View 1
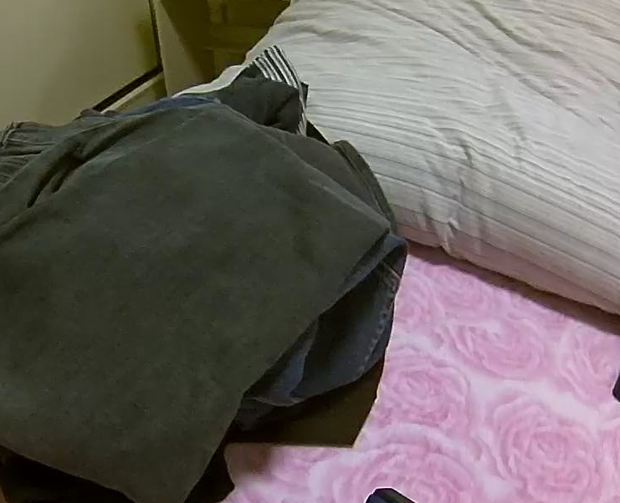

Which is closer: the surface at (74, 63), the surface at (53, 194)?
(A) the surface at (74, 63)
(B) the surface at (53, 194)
(B)
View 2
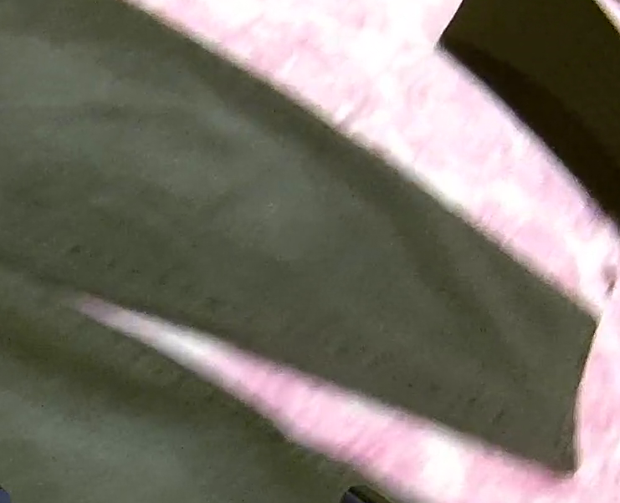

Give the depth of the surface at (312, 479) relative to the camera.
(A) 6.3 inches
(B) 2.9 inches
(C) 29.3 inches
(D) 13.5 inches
(D)
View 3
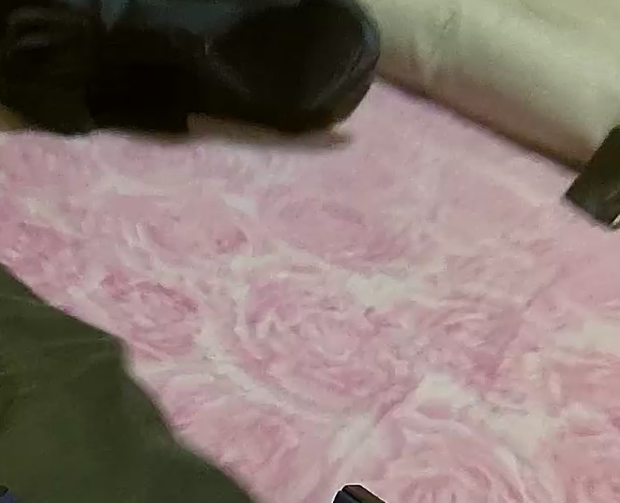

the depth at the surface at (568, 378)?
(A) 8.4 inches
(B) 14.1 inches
(B)
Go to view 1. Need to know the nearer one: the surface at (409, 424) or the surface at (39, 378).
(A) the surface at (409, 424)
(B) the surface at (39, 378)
(B)
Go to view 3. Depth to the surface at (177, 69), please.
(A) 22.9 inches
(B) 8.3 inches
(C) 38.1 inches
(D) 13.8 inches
(A)
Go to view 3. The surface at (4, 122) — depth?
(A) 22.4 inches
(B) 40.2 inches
(A)
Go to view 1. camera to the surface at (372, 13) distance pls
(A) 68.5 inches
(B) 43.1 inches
(B)
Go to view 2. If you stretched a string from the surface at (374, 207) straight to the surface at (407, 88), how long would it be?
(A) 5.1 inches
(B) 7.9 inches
(A)
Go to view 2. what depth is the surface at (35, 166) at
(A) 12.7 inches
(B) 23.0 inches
(A)
